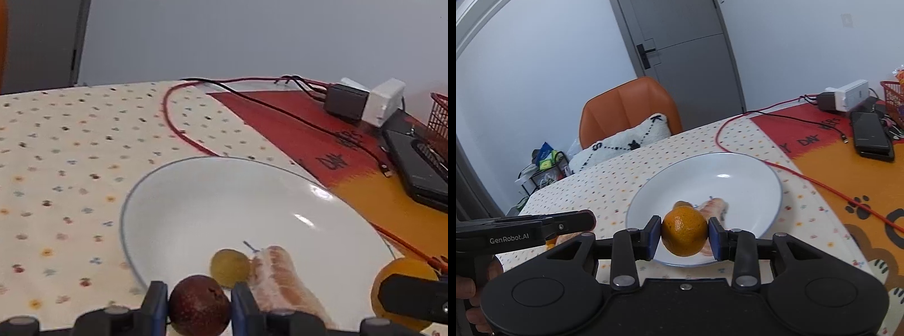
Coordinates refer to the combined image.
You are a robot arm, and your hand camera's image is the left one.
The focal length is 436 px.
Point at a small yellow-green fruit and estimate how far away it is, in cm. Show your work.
Position in the image: (229, 264)
Edge pixels: (209, 268), (250, 268)
Size in pixels = 250 - 209 = 41 px
Physical size ≈ 2.7 cm
Distance = focal length * physical size / size in pixels = 436 * 2.7 / 41 = 28.7 cm
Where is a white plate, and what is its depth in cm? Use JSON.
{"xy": [195, 197], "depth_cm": 33.9}
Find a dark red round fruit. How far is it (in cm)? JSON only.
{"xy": [199, 306], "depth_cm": 13.7}
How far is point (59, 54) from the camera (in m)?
1.861
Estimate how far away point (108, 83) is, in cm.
177.2
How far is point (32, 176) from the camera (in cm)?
34.3
